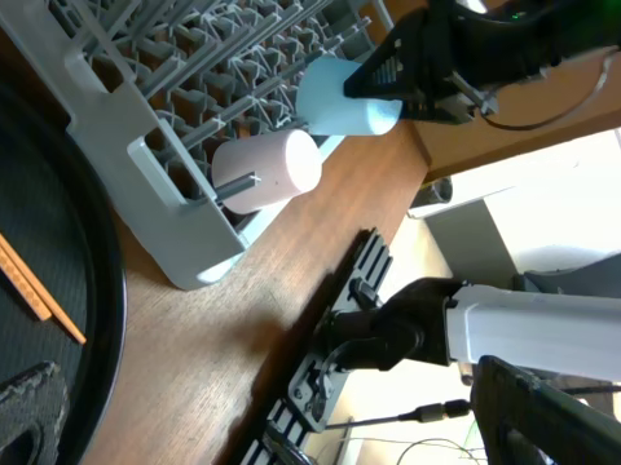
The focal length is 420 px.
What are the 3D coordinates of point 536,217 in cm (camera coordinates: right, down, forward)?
(130.5, -8.6, 255.7)

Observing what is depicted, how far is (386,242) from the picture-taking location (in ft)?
2.233

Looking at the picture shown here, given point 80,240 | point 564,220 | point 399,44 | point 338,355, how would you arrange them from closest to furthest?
1. point 80,240
2. point 399,44
3. point 338,355
4. point 564,220

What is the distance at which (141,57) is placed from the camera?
1.259 ft

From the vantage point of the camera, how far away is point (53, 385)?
0.281 feet

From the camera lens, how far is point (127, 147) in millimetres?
295

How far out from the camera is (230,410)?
1.263 feet

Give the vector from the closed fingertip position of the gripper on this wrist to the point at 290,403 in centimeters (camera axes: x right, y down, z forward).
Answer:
(-1.1, 13.5, 31.9)

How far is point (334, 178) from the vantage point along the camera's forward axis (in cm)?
61.0

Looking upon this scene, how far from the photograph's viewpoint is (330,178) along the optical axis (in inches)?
23.66

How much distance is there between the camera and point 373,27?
63.6cm

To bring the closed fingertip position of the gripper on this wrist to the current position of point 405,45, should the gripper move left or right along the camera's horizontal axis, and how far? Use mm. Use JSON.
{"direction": "right", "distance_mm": 83}

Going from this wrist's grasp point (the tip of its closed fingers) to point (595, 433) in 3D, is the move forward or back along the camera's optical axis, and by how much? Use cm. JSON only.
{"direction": "back", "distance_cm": 2.9}

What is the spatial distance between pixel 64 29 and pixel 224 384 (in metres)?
0.317

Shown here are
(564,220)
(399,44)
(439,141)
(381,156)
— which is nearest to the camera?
(399,44)

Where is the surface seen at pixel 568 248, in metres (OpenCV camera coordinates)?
(1.494, 0.094, 2.572)

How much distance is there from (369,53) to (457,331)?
43.8 centimetres

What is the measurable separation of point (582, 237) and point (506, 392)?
9.307 feet

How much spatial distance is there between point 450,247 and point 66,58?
2.812 metres

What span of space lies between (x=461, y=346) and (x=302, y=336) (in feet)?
0.572

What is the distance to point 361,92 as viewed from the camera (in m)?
0.374

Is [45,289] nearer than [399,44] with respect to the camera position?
Yes

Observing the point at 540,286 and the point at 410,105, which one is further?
the point at 540,286

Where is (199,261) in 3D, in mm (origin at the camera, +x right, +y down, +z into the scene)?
(-90, 24, 334)

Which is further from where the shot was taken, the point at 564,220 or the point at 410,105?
the point at 564,220

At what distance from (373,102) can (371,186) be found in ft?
0.999

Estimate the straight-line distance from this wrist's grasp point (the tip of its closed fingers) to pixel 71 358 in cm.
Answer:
25.7
